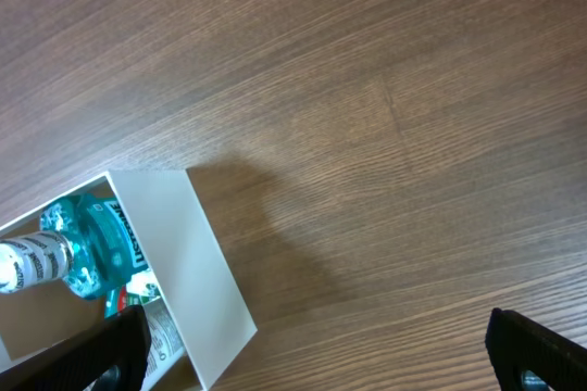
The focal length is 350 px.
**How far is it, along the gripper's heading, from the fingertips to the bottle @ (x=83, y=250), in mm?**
125

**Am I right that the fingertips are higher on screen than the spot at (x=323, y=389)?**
Yes.

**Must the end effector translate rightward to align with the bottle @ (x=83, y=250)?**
No.

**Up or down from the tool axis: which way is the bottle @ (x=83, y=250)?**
down

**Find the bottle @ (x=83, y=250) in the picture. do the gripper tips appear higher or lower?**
Lower.

